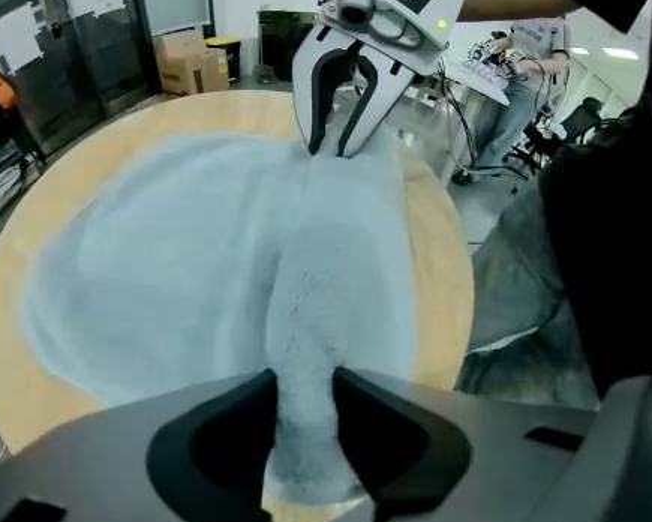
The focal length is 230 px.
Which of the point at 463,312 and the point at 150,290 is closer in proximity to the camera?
the point at 150,290

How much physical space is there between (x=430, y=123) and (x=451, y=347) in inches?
48.54

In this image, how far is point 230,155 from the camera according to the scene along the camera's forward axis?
0.728 feet

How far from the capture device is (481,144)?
4.224 feet

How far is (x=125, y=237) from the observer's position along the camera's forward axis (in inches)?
6.21

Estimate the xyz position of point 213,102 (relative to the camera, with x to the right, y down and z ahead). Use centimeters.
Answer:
(-19.2, -28.2, 32.0)

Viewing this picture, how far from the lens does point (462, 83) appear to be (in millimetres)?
675

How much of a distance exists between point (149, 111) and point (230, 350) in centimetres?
45.9

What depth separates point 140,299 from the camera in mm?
119

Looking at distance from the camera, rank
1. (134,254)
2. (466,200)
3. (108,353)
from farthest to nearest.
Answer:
(466,200), (134,254), (108,353)

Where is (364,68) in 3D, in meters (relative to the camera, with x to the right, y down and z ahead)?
(0.036, -0.161, 0.156)

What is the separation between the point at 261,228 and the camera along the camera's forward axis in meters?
0.148

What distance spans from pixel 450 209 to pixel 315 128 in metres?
0.163

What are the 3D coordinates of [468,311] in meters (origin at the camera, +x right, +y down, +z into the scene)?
(0.114, 0.039, 0.165)

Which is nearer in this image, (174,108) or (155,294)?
(155,294)

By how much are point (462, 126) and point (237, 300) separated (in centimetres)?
117.9

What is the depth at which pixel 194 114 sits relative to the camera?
29.2 centimetres

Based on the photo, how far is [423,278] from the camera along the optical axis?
0.177 meters

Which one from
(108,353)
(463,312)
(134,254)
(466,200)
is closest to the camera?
(108,353)

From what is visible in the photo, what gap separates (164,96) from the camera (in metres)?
1.815

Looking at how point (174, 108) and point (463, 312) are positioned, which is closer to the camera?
point (463, 312)

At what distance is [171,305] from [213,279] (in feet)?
0.105

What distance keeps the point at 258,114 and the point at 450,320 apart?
36.4cm
